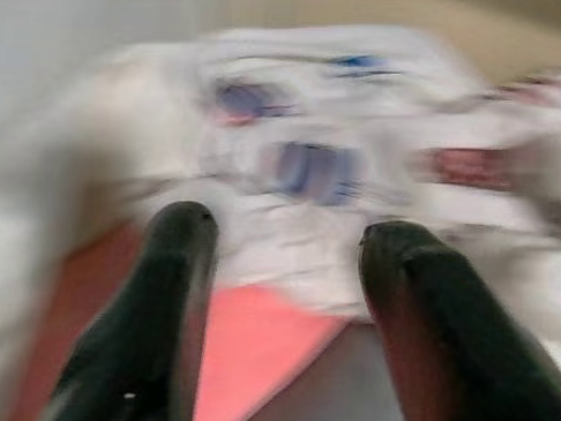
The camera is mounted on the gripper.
| the spot at [182, 256] distance from the spot at [518, 335] (mm) | 48 |
| the spot at [419, 237] → the spot at [423, 264] length (mm) | 11 |
| Euclidean the spot at [179, 250]–the spot at [419, 295] (mm) | 37 |
| the spot at [419, 295] camera distance (mm) | 74 |
| depth of the spot at [423, 264] (mm) | 77 |
| depth to the spot at [518, 335] (mm) | 66 |
| the spot at [179, 250] distance from viewpoint (mm) | 71 |
| camera-to-spot at [159, 316] distance (mm) | 67 |
